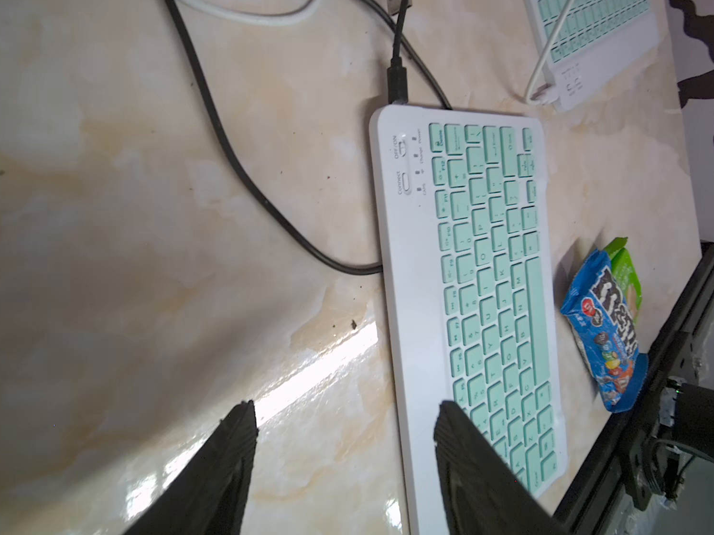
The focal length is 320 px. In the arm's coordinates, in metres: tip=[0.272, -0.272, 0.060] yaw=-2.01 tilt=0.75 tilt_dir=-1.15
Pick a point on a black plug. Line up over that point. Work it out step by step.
Black plug: at (398, 82)
Spot straight below the gripper: (284, 376)
Error right in the image ≈ 0.054 m
Error up in the image ≈ 0.128 m
Image right, in the arm's axes = (cos(yaw), sin(yaw)) = (cos(-2.01), sin(-2.01)) = (-0.425, -0.905)
Image up, in the arm's axes = (-sin(yaw), cos(yaw)) = (0.905, -0.425)
Move = error right × image right + error up × image up = 0.054 × (-0.425, -0.905) + 0.128 × (0.905, -0.425) = (0.093, -0.103) m
New position = tip + move = (0.272, -0.272) + (0.093, -0.103) = (0.365, -0.375) m
Distance to move = √(0.093² + (-0.103)²) = 0.139 m
Lined up before the move (within 0.02 m)? 0.139 ≥ 0.02, so no
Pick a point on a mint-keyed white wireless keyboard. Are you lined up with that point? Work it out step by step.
Mint-keyed white wireless keyboard: at (474, 289)
Spot straight below the gripper: (284, 376)
Error right in the image ≈ 0.117 m
Error up in the image ≈ 0.030 m
Image right, in the arm's axes = (cos(yaw), sin(yaw)) = (cos(-2.01), sin(-2.01)) = (-0.425, -0.905)
Image up, in the arm's axes = (-sin(yaw), cos(yaw)) = (0.905, -0.425)
Move = error right × image right + error up × image up = 0.117 × (-0.425, -0.905) + 0.030 × (0.905, -0.425) = (-0.023, -0.119) m
New position = tip + move = (0.272, -0.272) + (-0.023, -0.119) = (0.249, -0.391) m
Distance to move = √((-0.023)² + (-0.119)²) = 0.121 m
Lined up (within 0.02 m)? 0.121 ≥ 0.02, so no
